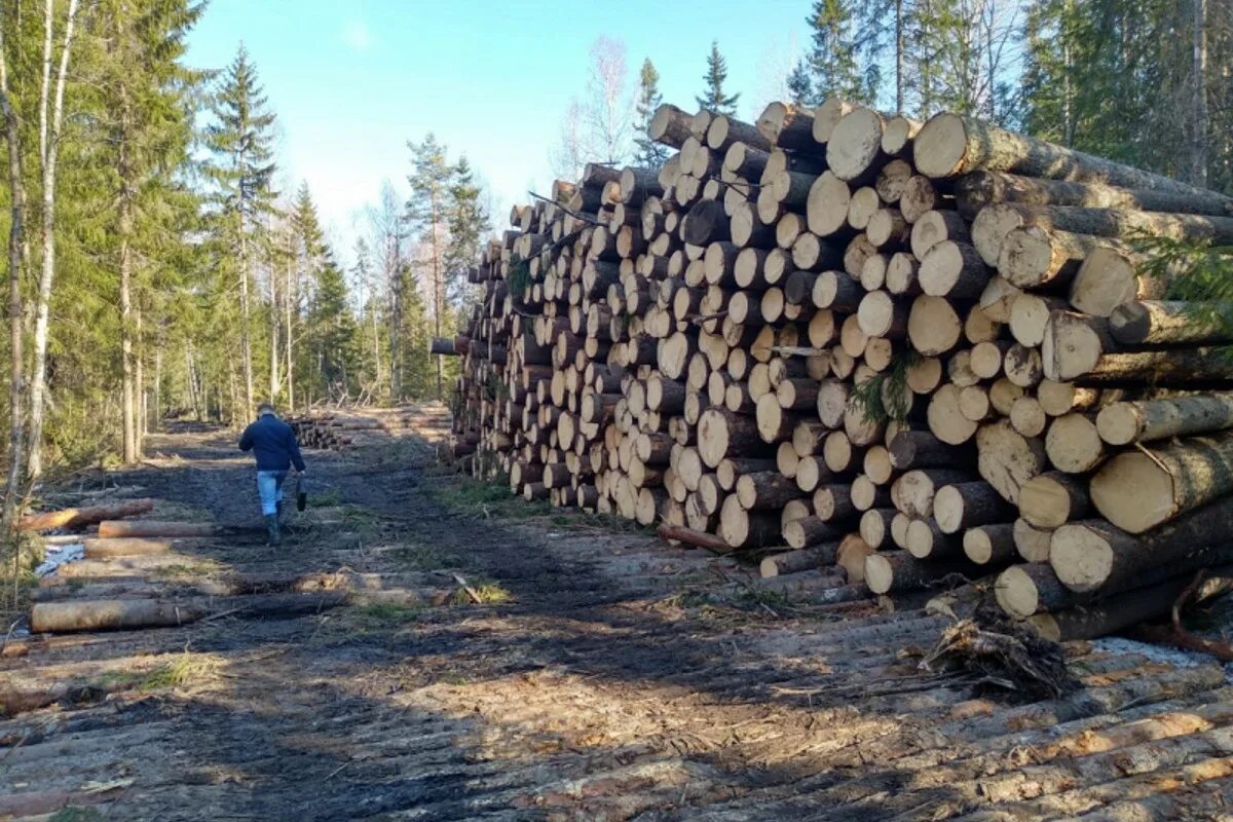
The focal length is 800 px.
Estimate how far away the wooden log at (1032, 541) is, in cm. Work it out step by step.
Edge pixels: (1026, 522), (1026, 561)
True span ≈ 27.1 cm
Apparent span = 561 − 522 = 39 px
Depth = focal length × true span / apparent span = 800 × 27.1 / 39 = 555.9 cm
